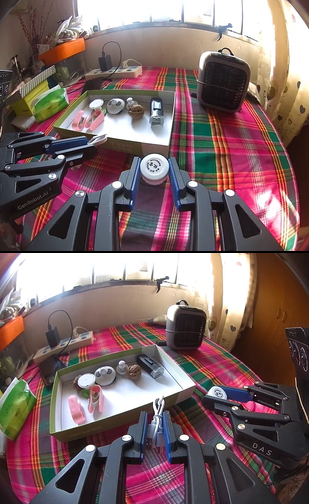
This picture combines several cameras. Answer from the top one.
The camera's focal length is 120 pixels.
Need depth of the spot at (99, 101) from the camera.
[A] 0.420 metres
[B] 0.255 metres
[B] 0.255 metres
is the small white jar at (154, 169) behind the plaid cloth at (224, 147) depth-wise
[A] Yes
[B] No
[B] No
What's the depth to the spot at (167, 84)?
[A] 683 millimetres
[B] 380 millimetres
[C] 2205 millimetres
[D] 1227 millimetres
[B] 380 millimetres
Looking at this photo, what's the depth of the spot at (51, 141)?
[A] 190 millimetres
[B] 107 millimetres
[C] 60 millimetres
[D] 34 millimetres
[B] 107 millimetres
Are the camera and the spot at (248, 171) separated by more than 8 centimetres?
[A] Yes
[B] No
[A] Yes
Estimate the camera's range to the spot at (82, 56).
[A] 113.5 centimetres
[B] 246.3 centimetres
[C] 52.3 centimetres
[C] 52.3 centimetres
